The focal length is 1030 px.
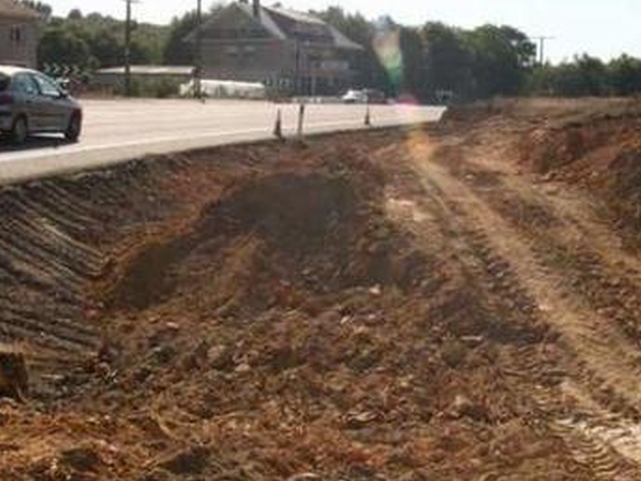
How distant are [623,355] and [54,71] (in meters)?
67.8

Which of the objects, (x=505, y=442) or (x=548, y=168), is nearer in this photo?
(x=505, y=442)

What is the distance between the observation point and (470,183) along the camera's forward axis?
54.7ft

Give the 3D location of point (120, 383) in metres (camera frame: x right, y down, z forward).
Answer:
(-1.57, 1.13, 8.52)

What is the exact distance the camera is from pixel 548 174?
57.9 feet

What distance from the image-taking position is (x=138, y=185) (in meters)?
15.9

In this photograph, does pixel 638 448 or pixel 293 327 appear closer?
pixel 638 448

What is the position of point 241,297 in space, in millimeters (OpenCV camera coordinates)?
(-812, 596, 11090)

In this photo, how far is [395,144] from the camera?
25138mm

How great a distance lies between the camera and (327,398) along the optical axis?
8.13 metres

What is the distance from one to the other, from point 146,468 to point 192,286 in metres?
6.18

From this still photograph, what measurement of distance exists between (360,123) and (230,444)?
28236 millimetres

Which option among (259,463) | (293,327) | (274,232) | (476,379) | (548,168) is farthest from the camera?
(548,168)

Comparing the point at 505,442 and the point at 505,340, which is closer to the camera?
the point at 505,442

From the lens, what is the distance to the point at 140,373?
882cm

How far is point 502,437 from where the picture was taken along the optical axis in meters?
6.85

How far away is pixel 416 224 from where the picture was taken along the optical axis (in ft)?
42.6

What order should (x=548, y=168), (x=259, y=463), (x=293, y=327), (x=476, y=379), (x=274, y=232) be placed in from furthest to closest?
1. (x=548, y=168)
2. (x=274, y=232)
3. (x=293, y=327)
4. (x=476, y=379)
5. (x=259, y=463)

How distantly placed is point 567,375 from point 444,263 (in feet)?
10.2

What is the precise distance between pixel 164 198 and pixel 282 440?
9683 millimetres

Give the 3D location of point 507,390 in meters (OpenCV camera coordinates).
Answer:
(1.49, 1.19, 8.11)

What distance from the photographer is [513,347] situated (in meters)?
9.26

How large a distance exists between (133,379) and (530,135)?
48.3 ft
